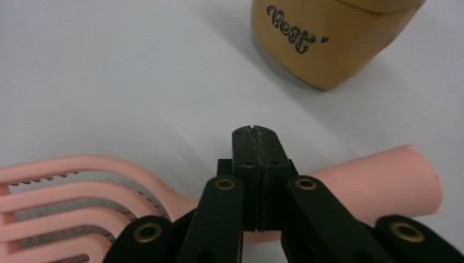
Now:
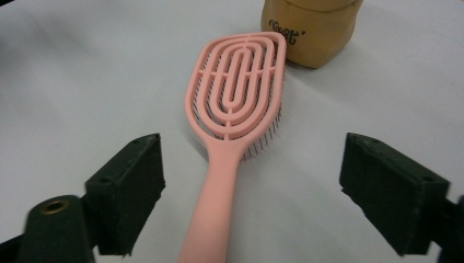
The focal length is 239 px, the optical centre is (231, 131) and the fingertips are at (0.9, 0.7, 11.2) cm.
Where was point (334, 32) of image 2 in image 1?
[372, 46]
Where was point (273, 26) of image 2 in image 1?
[273, 17]
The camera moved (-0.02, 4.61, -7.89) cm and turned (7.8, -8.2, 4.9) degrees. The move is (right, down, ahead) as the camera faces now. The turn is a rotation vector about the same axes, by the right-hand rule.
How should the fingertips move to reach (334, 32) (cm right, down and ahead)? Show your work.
In image 1: (372, 46)
Lens distortion: small
Without the rotation = (372, 46) rotated by (-7.8, 8.2, -4.9) degrees = (408, 61)
Parallax in x = 408 − 334 = 74 px
Pixels from centre = 408 − 231 = 177 px
Depth = (focal length × move right − pixels from centre × move ahead) / parallax = (239 × (-0.02) − 177 × (-7.89)) / 74 = (-4.78 − (-1396.53)) / 74 = 1391.75 / 74 = 18.8 cm
Right of the camera = (x − centre x) × depth / focal length = (334 − 231) × 18.8 / 239 = 8.1 cm
Down from the camera = (y − centre y) × depth / focal length = (32 − 131) × 18.8 / 239 = -7.8 cm
From the fingertips = (right, down, depth) − fingertips = (8.1, -7.8, 18.8) − (0.9, 0.7, 11.2) = (7.2, -8.5, 7.6) cm
Would the fingertips close on that exact spot? no
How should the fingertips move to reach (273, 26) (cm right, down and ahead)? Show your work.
In image 1: (273, 17)
Lens distortion: small
Without the rotation = (273, 17) rotated by (-7.8, 8.2, -4.9) degrees = (298, 47)
Parallax in x = 298 − 273 = 25 px
Pixels from centre = 298 − 231 = 67 px
Depth = (focal length × move right − pixels from centre × move ahead) / parallax = (239 × (-0.02) − 67 × (-7.89)) / 25 = (-4.78 − (-528.63)) / 25 = 523.85 / 25 = 21.0 cm
Right of the camera = (x − centre x) × depth / focal length = (273 − 231) × 21.0 / 239 = 3.7 cm
Down from the camera = (y − centre y) × depth / focal length = (26 − 131) × 21.0 / 239 = -9.2 cm
From the fingertips = (right, down, depth) − fingertips = (3.7, -9.2, 21.0) − (0.9, 0.7, 11.2) = (2.8, -9.9, 9.8) cm
Would the fingertips close on that exact spot? no
